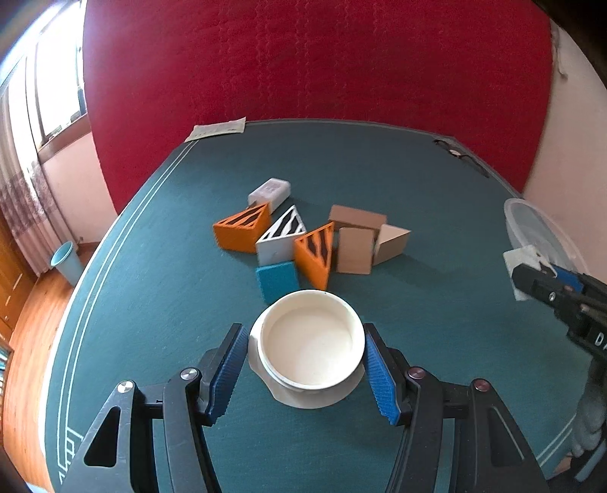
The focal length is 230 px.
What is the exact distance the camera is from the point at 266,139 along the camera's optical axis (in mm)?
416

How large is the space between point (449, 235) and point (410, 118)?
0.504 m

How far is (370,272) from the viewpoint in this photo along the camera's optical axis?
19.8 centimetres

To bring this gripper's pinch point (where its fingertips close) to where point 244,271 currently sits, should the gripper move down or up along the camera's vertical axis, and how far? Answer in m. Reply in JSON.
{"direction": "up", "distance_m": 0.031}

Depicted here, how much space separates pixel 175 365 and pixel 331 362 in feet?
0.379

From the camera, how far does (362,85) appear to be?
470 mm

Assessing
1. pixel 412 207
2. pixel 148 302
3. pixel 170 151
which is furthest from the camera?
pixel 170 151

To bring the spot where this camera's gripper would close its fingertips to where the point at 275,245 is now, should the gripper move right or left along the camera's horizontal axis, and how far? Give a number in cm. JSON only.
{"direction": "left", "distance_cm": 2.3}

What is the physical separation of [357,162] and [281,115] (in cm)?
33.1

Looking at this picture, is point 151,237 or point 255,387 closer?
point 255,387

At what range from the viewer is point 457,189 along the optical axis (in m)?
0.315

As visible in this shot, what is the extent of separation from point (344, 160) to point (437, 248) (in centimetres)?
21.7

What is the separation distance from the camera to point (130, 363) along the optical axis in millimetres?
135

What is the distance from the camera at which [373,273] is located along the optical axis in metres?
0.198

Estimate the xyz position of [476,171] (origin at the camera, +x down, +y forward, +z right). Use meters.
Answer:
(-0.213, 0.386, 0.379)

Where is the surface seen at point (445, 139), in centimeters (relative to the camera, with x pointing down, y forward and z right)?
(-36.9, 51.4, 40.5)

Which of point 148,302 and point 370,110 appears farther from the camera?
point 370,110

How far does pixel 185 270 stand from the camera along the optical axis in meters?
0.197

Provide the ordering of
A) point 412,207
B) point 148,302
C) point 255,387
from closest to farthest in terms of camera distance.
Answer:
point 255,387 → point 148,302 → point 412,207

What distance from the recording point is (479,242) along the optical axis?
230 mm

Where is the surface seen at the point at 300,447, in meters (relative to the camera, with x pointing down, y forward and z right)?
(0.108, 0.110, -0.003)

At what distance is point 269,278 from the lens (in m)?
0.175

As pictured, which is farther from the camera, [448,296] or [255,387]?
[448,296]

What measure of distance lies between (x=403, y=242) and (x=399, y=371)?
0.147 meters

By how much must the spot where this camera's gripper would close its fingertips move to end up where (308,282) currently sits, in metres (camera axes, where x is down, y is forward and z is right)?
(-0.022, 0.060, 0.003)

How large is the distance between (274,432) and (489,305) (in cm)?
21.5

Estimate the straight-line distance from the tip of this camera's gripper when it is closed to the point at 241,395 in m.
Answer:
0.063
